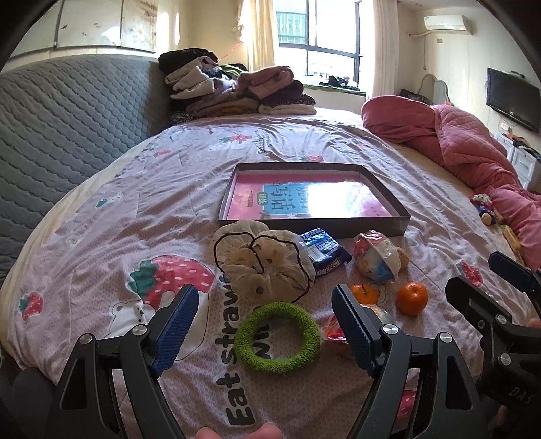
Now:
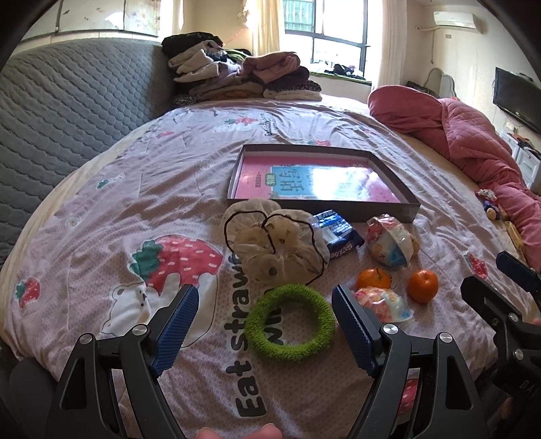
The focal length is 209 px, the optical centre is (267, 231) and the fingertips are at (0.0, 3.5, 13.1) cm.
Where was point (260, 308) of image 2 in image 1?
[248, 324]
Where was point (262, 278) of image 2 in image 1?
[251, 296]
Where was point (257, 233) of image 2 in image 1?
[246, 253]
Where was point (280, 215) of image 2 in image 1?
[266, 236]
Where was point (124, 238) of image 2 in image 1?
[122, 258]
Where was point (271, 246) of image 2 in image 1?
[259, 265]
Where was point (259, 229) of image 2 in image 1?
[247, 249]
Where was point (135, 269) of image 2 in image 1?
[133, 288]
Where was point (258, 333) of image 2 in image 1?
[246, 348]
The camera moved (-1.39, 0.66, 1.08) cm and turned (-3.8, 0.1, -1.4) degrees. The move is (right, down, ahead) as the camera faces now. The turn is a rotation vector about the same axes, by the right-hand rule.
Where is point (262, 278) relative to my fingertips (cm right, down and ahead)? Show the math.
Match in image 1: (251, 296)
Lens distortion: too large to triangulate
Estimated depth ≈ 19.3 cm
Right of the camera = (x - centre x) * depth / focal length = (262 - 267) * 19.3 / 209 = -0.5 cm
Down from the camera = (y - centre y) * depth / focal length = (278 - 231) * 19.3 / 209 = 4.3 cm
From the fingertips = (right, down, depth) - fingertips = (-0.5, 4.3, 19.3) - (0.0, 3.5, 13.1) = (-0.5, 0.8, 6.2) cm
Would the fingertips close on that exact spot? no
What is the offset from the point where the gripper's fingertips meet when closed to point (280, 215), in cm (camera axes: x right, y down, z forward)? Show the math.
Match in image 1: (266, 236)
Lens distortion: small
With the camera's turn undone = (266, 236) rotated by (3.8, -0.1, 1.4) degrees = (266, 222)
Disparity in x = 266 - 280 = -14 px
Pixels from centre = 266 - 267 = -1 px
Depth = (focal length * move right - pixels from centre * move ahead) / disparity = (209 * (-1.39) - (-1) * 1.08) / (-14) = (-290.51 - (-1.08)) / (-14) = -289.43 / (-14) = 20.7 cm
Right of the camera = (x - centre x) * depth / focal length = (280 - 267) * 20.7 / 209 = 1.3 cm
Down from the camera = (y - centre y) * depth / focal length = (215 - 231) * 20.7 / 209 = -1.6 cm
From the fingertips = (right, down, depth) - fingertips = (1.3, -1.6, 20.7) - (0.0, 3.5, 13.1) = (1.3, -5.1, 7.6) cm
Would the fingertips close on that exact spot? no
